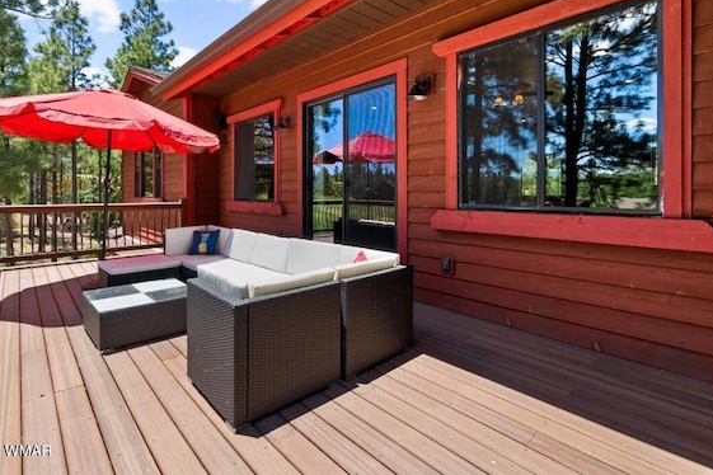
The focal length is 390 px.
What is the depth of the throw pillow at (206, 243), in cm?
439.5
